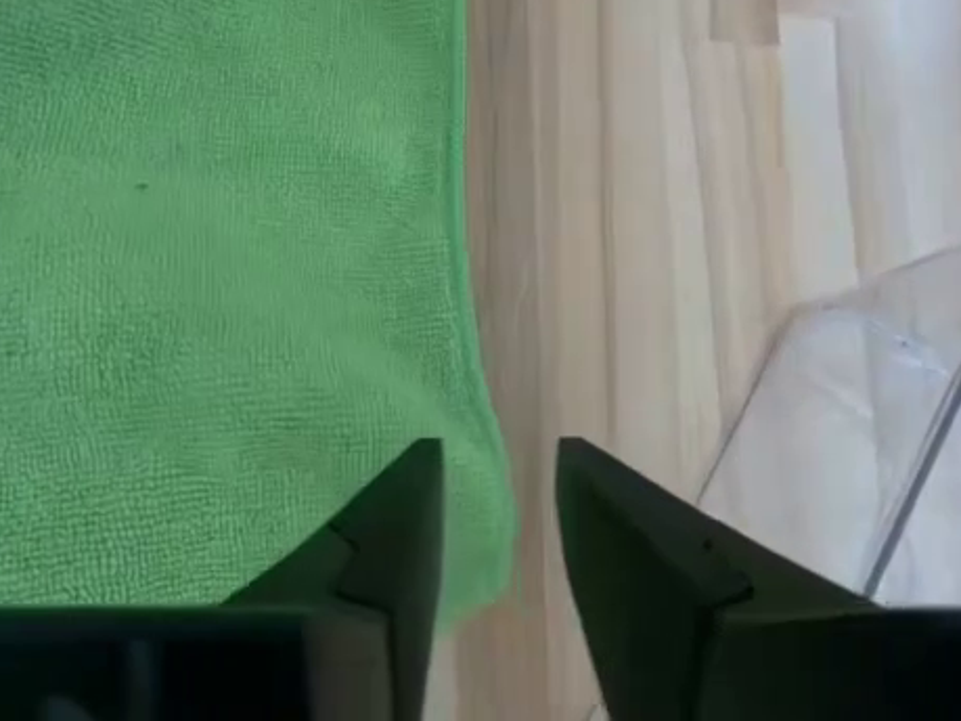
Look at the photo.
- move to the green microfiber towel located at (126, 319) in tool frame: Left 91 mm, up 2 mm, forward 68 mm.
